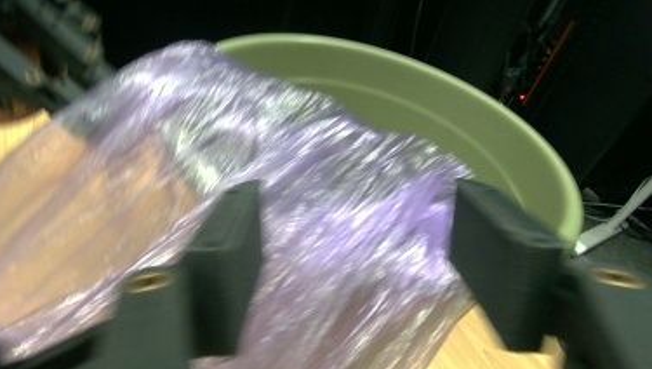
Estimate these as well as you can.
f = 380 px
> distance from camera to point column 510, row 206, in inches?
3
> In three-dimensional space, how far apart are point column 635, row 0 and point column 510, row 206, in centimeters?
190
